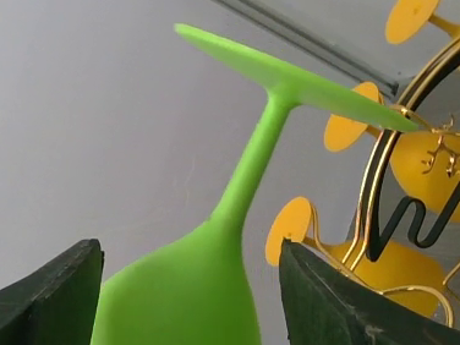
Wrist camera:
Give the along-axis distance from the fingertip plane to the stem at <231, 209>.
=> Only counting the approach direction, the stem at <231, 209> is forward of the fingertip plane by 0.4 inches.
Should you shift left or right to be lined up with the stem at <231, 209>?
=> To bring the tool in line with the stem at <231, 209>, nudge it right.
